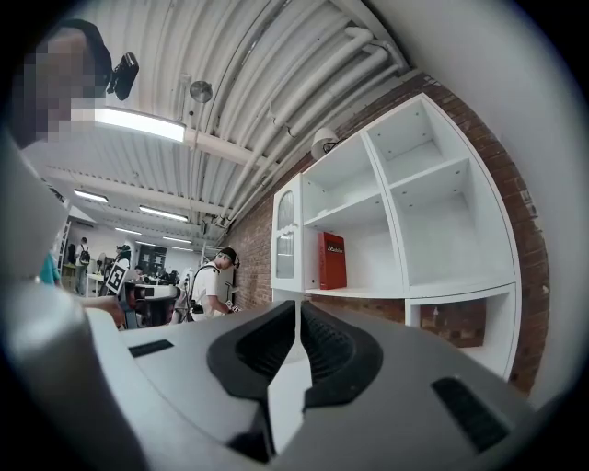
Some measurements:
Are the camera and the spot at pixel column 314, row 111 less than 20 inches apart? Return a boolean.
False
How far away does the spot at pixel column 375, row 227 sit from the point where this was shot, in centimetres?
61.7 centimetres.
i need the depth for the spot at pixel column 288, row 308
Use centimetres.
9.7 centimetres.
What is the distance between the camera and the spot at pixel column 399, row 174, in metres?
0.541 metres.
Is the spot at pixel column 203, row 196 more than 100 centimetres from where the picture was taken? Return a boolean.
True
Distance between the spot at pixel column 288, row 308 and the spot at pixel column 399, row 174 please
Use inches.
29.4 inches.
